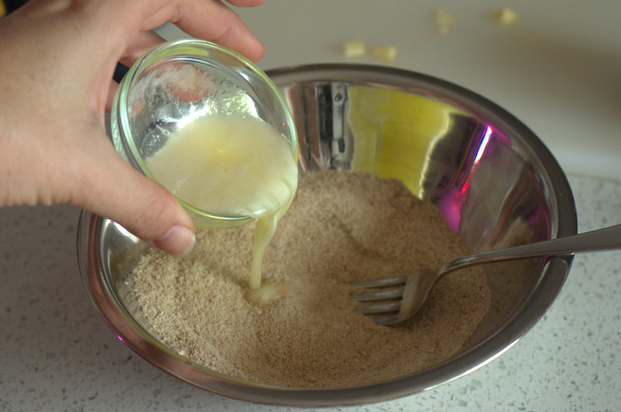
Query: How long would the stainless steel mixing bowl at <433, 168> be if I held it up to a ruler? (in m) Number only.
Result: 0.215
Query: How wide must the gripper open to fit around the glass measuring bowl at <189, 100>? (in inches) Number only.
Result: 3.0
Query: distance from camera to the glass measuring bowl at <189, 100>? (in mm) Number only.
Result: 367
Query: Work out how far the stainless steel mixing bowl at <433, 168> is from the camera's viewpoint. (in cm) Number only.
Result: 42.6
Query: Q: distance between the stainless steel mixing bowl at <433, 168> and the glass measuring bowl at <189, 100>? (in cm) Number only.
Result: 12.5
